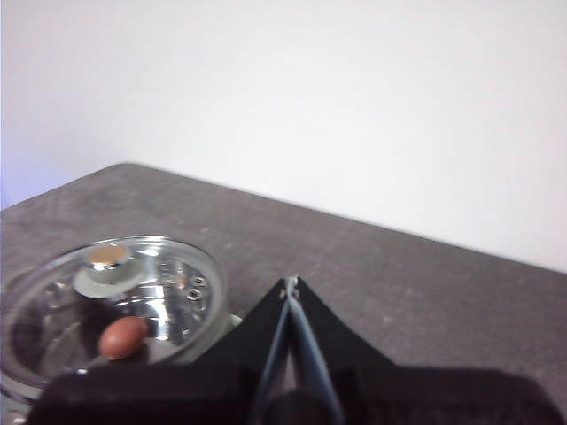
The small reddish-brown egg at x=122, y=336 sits 45.5 cm from the camera.
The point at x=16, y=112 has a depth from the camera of 122.4 cm.
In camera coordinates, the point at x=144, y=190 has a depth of 96.8 cm.
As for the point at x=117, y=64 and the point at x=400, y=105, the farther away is the point at x=117, y=64.
